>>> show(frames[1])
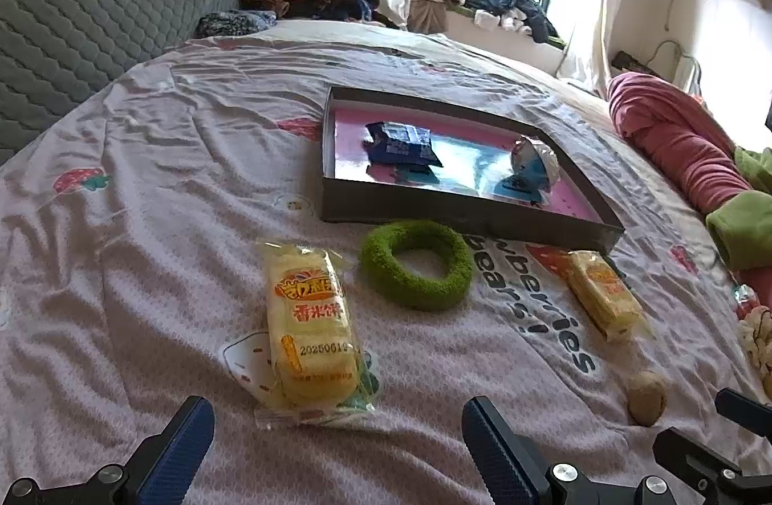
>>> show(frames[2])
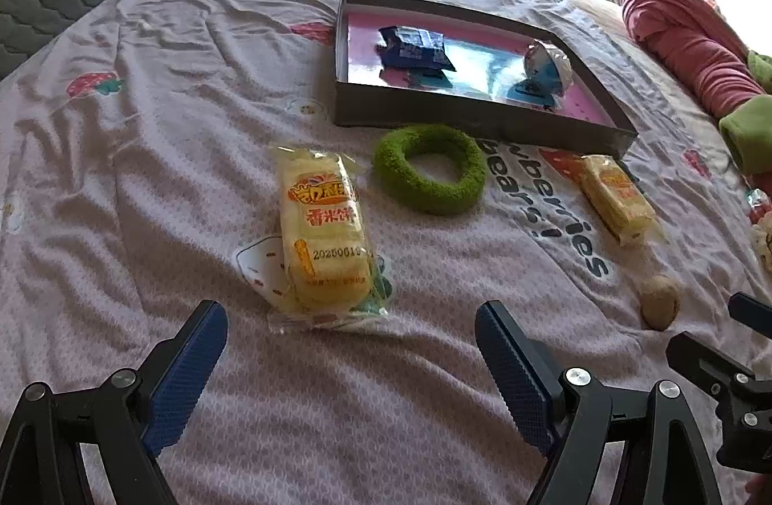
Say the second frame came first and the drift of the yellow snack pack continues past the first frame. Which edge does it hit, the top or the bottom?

The bottom

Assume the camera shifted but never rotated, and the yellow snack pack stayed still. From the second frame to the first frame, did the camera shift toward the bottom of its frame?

No

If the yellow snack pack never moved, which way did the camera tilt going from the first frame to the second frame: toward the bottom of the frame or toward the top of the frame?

Toward the bottom of the frame

